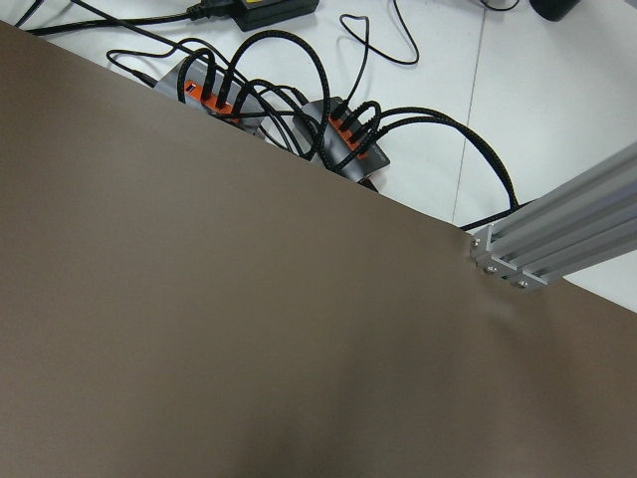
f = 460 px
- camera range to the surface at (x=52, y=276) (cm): 28
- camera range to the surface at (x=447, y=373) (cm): 36
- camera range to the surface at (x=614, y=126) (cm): 71
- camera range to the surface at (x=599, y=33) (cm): 80
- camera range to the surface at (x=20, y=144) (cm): 31
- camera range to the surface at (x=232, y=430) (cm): 29
